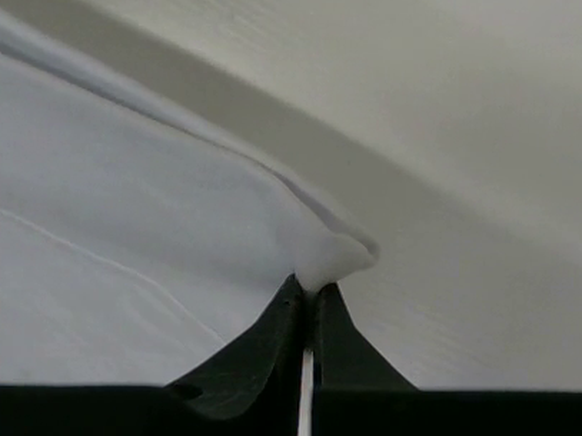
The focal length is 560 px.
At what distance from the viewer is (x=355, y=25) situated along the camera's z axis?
256 mm

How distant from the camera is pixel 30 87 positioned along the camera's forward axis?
0.773ft

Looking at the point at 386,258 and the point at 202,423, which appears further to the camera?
the point at 386,258

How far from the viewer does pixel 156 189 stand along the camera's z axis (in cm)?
24.3

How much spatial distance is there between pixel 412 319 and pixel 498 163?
8.8 cm

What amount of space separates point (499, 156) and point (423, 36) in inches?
2.67

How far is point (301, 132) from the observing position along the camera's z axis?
0.27 meters

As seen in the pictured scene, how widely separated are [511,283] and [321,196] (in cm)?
10.7

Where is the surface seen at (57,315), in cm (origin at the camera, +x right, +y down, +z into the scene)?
(-10.8, 4.5, 27.0)

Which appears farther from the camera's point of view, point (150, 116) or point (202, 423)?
point (150, 116)

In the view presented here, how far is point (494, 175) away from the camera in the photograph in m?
0.27

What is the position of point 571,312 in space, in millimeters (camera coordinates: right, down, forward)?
(143, 48, 276)

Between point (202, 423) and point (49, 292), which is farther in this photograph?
point (49, 292)

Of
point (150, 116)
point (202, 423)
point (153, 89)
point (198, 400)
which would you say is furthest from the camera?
point (153, 89)

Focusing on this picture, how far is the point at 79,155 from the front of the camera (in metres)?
0.24

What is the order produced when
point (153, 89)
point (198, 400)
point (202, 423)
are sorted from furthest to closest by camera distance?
point (153, 89), point (198, 400), point (202, 423)

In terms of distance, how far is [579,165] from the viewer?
263mm

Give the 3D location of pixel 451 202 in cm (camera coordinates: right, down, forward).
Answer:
(7.8, -0.8, 26.9)

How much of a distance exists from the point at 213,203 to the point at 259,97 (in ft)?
0.19

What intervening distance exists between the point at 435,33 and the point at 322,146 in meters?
0.07

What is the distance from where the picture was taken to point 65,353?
0.28 metres

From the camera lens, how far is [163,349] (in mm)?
269

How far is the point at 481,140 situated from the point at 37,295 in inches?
8.67
